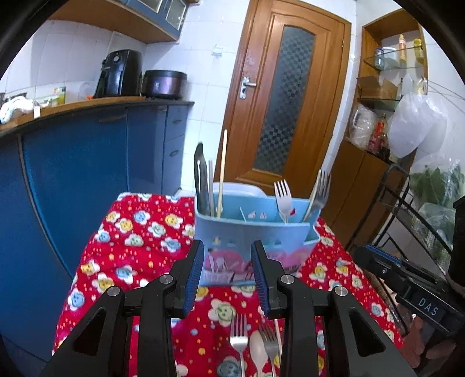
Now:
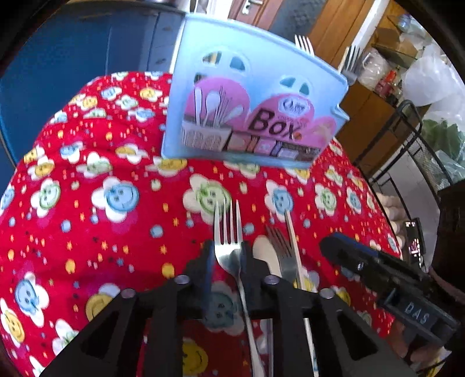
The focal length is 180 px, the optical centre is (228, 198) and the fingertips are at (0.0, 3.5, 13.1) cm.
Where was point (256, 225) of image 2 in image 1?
[252, 325]
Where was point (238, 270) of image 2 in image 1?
[240, 350]
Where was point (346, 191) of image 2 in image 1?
[328, 283]
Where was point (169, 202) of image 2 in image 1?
[200, 316]
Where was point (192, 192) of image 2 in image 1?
[213, 309]
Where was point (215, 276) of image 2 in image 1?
[228, 353]
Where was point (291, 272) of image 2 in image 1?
[274, 349]
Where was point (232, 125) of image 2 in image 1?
[234, 269]
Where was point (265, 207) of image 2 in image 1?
[258, 313]
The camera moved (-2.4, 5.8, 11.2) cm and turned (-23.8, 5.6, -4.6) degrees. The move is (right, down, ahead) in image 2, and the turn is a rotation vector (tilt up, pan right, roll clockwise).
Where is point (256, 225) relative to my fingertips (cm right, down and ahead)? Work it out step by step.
Match in image 1: (252, 325)
Lens distortion: too large to triangulate
Depth by eye ≈ 15.0 cm
Right of the camera = (x - centre x) · depth / focal length = (256 - 228) · 15.0 / 180 = 2.3 cm
Down from the camera = (y - centre y) · depth / focal length = (225 - 198) · 15.0 / 180 = 2.2 cm
From the fingertips = (right, down, depth) - fingertips = (2.3, 2.2, 15.0) - (0.0, 3.5, 13.1) = (2.3, -1.3, 1.9) cm
Between the fingers? no
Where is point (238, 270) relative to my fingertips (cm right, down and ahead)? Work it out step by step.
Match in image 1: (240, 350)
Lens distortion: significant, but it mostly cancels in the depth
With the camera's turn undone = (240, 350) rotated by (23.8, -5.6, 4.6) degrees = (214, 251)
Disparity in x = 214 - 238 = -24 px
Pixels from centre = 214 - 228 = -14 px
Depth = (focal length · move right - pixels from centre · move ahead) / disparity = (180 · (-2.4) - (-14) · 11.2) / (-24) = (-432 - (-156.8)) / (-24) = -275.2 / (-24) = 11.5 cm
Right of the camera ≈ 0.6 cm
Down from the camera ≈ 4.9 cm
From the fingertips = (right, down, depth) - fingertips = (0.6, 4.9, 11.5) - (0.0, 3.5, 13.1) = (0.6, 1.4, -1.6) cm
Between the fingers? yes
